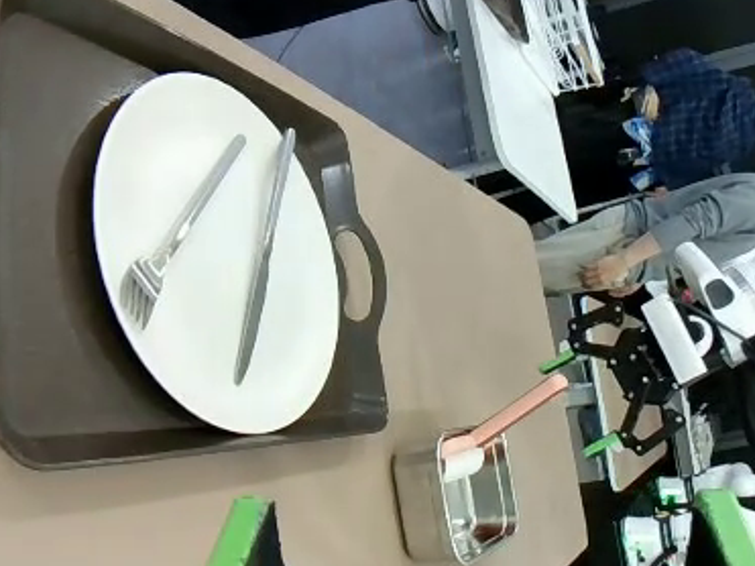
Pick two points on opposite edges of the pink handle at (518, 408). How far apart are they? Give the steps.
Real size ~ 10.6 cm
Edge pixels: (474, 439), (565, 378)
Size in pixels = sqrt((565 - 474)**2 + (439 - 378)**2) = 110 px
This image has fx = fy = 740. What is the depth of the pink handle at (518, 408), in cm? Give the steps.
Distance = focal length * real size / size in pixels = 740 * 10.6 / 110 = 71.3 cm
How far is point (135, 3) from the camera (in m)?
0.465
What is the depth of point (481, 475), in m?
0.808
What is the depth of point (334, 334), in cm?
58.7
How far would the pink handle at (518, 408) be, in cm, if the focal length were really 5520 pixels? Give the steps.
Distance = focal length * real size / size in pixels = 5520 * 10.6 / 110 = 531.9 cm
